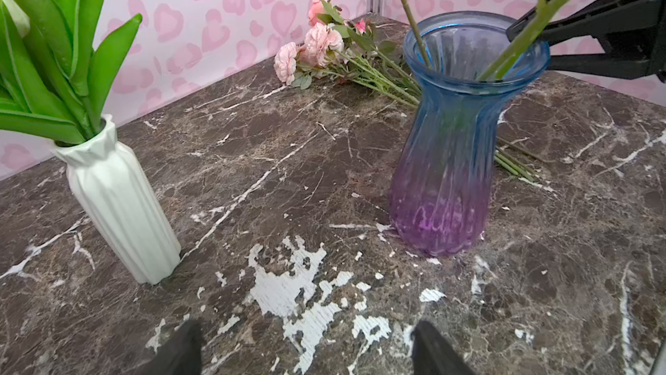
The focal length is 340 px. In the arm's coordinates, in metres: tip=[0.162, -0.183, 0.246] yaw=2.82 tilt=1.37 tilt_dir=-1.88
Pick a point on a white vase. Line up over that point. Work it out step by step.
White vase: pixel (105, 174)
Going straight down, the gripper lands: below the picture
Gap right in the picture ≈ -0.178 m
Gap up in the picture ≈ 0.173 m
Picture right, in the arm's axes = (cos(yaw), sin(yaw)) = (cos(2.82), sin(2.82)) = (-0.949, 0.316)
Picture up, in the arm's axes = (-sin(yaw), cos(yaw)) = (-0.316, -0.949)
Move = gap right × picture right + gap up × picture up = -0.178 × (-0.949, 0.316) + 0.173 × (-0.316, -0.949) = (0.114, -0.220) m
New position = tip + move = (0.162, -0.183) + (0.114, -0.220) = (0.276, -0.403) m
Length of the move = √(0.114² + (-0.220)²) = 0.248 m
Lined up already (within 0.02 m)? 0.248 ≥ 0.02, so no
